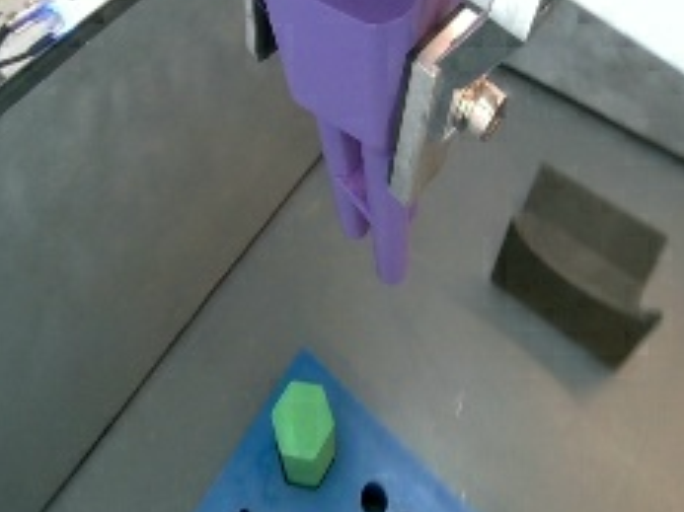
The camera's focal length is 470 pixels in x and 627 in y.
Tell me the width of the green hexagonal peg in the real world. In mm, please. Roughly is fine.
approximately 36 millimetres
